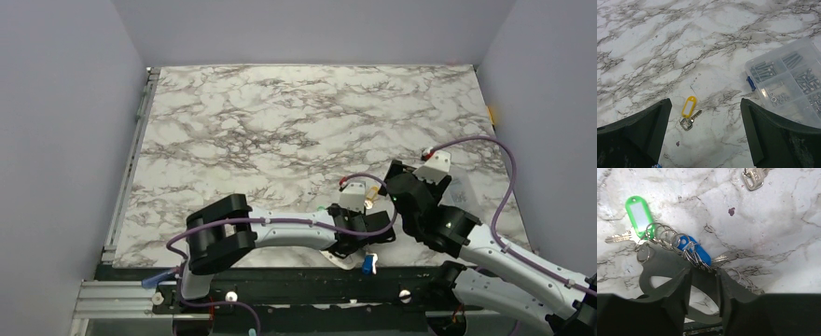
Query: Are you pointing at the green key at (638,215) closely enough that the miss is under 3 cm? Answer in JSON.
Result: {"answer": false}
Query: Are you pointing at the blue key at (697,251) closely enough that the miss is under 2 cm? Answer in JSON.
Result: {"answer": true}
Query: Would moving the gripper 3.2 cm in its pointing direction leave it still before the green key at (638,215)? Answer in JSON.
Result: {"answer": true}
